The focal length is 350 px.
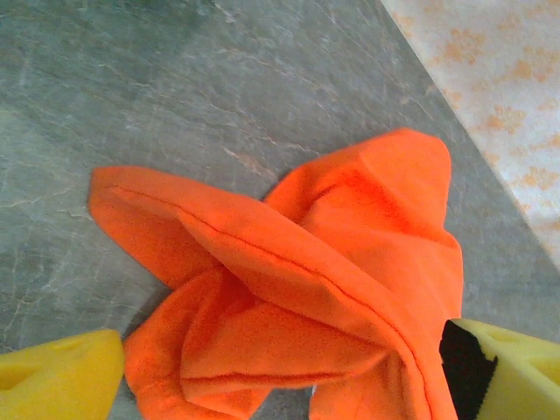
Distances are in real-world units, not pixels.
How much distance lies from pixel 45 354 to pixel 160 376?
0.147 m

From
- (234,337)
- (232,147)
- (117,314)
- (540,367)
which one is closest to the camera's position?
(540,367)

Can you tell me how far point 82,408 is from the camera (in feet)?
0.249

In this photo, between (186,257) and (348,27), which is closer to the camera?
(186,257)

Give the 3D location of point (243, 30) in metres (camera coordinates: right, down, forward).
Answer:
(-0.028, -0.155, 0.294)

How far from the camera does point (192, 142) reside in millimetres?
253

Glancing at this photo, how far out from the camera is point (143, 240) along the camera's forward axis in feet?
0.706

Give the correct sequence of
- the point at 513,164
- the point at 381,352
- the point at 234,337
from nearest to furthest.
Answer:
the point at 381,352 < the point at 234,337 < the point at 513,164

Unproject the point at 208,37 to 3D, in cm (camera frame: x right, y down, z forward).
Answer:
(-5.3, -13.8, 27.3)

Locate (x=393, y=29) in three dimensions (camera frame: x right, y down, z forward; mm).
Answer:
(151, -234, 439)

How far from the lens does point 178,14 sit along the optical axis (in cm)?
25.9

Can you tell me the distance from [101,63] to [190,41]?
71 mm

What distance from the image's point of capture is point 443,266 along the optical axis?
241 mm

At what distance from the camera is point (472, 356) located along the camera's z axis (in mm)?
77

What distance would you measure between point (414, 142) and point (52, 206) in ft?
0.996

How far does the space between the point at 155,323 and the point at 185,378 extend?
0.037 meters

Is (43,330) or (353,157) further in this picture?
(353,157)

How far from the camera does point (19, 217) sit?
0.612ft

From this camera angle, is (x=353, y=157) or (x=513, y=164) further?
(x=513, y=164)

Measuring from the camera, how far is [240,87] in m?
0.285

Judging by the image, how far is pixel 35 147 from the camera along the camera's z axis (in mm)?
195

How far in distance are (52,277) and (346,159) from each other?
0.219 m

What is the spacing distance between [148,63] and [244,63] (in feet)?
0.274
